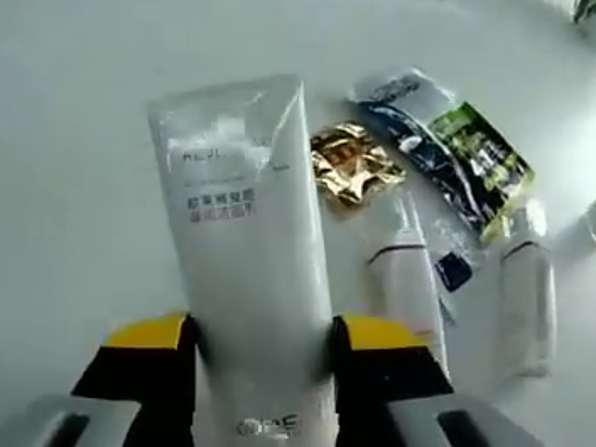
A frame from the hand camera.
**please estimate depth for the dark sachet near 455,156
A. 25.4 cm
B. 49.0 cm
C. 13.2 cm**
A.

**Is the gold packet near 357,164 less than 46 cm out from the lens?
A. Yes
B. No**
A.

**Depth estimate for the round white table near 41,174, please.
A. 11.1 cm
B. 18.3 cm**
B.

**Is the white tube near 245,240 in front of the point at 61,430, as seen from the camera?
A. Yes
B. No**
B.

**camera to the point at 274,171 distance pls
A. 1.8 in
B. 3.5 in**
B.

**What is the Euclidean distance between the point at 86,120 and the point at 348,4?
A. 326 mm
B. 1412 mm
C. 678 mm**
A.

